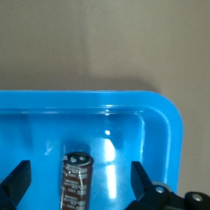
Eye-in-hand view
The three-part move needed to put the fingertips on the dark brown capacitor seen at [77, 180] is 0.1 inches left, 0.1 inches down and 0.6 inches back.
